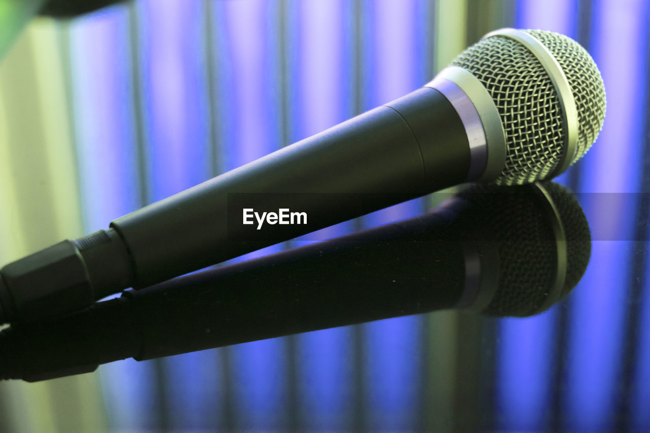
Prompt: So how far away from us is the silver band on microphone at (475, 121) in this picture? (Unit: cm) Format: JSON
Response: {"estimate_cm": 32.4}

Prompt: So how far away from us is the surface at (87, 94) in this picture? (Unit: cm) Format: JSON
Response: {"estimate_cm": 42.5}

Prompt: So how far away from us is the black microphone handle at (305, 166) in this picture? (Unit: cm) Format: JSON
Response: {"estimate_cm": 30.5}

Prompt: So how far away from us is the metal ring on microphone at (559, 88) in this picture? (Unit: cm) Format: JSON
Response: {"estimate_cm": 32.2}

